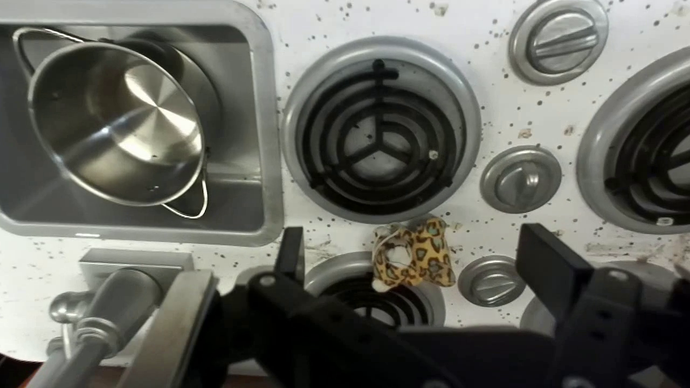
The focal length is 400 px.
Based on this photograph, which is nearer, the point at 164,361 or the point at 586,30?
the point at 164,361

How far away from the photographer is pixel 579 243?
0.307 m

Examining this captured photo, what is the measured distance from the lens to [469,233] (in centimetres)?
30.9

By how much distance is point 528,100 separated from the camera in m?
0.256

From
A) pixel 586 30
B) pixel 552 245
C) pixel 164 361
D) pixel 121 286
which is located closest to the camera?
pixel 164 361

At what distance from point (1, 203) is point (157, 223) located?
0.432ft

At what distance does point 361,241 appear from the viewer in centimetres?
32.3

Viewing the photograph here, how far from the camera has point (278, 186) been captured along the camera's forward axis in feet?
0.986

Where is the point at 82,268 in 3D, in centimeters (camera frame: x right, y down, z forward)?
(-22.8, 6.2, 34.1)

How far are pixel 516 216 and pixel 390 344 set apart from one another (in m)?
0.251

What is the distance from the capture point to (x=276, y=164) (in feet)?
0.955

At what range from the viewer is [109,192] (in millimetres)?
306

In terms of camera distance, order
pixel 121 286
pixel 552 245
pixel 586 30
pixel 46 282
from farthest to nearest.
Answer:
pixel 46 282
pixel 121 286
pixel 586 30
pixel 552 245

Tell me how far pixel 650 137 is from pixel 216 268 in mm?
339

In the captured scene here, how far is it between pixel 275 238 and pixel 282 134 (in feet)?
0.306

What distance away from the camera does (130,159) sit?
1.028ft

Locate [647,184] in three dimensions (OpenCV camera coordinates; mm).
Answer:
(203, -8, 267)

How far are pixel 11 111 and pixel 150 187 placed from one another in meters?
0.136

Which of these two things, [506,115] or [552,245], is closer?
[552,245]

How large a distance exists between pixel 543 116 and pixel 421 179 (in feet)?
0.291

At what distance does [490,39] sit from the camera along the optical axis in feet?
0.787

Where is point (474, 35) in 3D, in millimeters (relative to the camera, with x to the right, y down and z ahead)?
(77, -97, 240)

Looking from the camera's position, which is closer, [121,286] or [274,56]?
[274,56]
